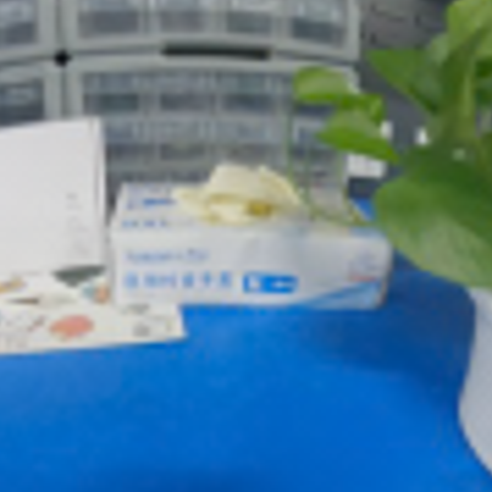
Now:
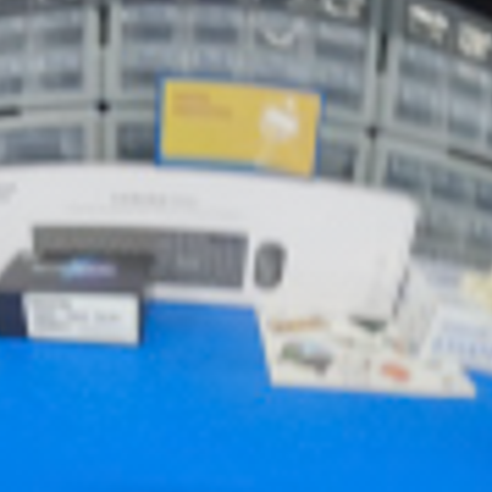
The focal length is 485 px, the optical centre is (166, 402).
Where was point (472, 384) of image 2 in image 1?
[184, 323]
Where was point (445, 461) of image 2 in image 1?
[73, 435]
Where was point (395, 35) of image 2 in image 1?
out of view
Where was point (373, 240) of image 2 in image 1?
[54, 177]
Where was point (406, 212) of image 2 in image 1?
[87, 135]
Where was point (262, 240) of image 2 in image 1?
out of view
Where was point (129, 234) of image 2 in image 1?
out of view
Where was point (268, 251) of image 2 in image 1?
out of view
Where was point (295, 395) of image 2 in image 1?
out of view
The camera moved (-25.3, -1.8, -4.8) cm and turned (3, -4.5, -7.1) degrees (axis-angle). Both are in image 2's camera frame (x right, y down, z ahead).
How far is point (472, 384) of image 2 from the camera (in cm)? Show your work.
Match in image 1: (184, 323)
Lens distortion: too large to triangulate
Estimated depth ≈ 41.5 cm
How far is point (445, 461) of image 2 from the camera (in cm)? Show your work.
Match in image 1: (73, 435)
Lens distortion: too large to triangulate
Estimated depth ≈ 33.2 cm
